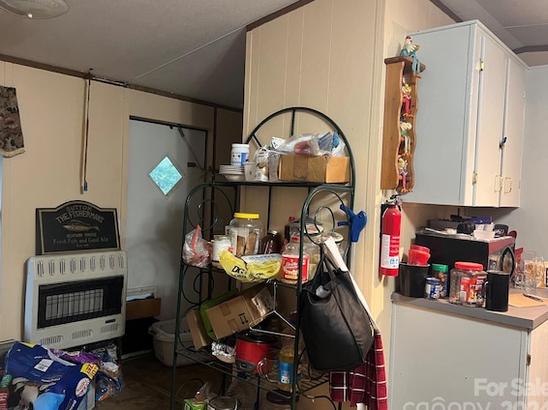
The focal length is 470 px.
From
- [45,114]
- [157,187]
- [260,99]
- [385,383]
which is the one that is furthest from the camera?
[157,187]

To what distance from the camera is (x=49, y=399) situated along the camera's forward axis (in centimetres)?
225

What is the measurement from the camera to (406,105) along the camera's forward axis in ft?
6.40

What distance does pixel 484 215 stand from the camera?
2.77 meters

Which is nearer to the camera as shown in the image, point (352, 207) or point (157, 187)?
point (352, 207)

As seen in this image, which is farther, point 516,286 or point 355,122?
point 516,286

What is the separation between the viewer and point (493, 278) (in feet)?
6.04

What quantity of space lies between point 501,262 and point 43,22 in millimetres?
2510

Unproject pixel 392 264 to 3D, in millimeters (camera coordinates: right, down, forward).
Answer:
(487, 245, 1930)

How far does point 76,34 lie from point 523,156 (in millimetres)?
2527

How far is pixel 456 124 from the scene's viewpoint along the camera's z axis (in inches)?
76.6

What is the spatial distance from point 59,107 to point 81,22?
80 centimetres

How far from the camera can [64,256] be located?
2.89 m

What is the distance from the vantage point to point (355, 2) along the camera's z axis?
199 centimetres

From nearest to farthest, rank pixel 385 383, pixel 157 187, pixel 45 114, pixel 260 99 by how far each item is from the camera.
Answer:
pixel 385 383 → pixel 260 99 → pixel 45 114 → pixel 157 187

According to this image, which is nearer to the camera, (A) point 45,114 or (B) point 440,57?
(B) point 440,57

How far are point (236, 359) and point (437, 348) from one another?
847mm

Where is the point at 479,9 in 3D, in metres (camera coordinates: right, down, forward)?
(1.05, -1.00, 2.40)

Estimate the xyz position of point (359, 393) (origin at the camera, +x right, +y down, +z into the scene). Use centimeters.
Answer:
(33, 74, 183)

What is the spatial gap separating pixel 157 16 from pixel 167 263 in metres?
1.99

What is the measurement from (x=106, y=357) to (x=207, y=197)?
1.41 m

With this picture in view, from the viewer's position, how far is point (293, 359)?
181 centimetres

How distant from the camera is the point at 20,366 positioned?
7.94ft
